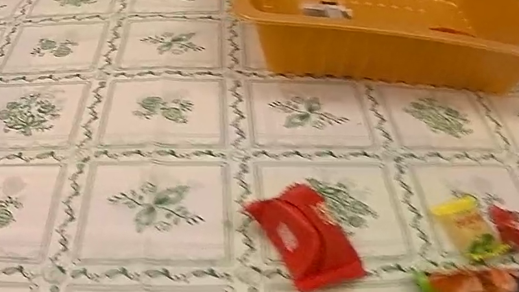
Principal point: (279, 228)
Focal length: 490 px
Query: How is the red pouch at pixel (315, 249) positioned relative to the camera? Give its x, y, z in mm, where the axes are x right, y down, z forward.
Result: 25, 23, 227
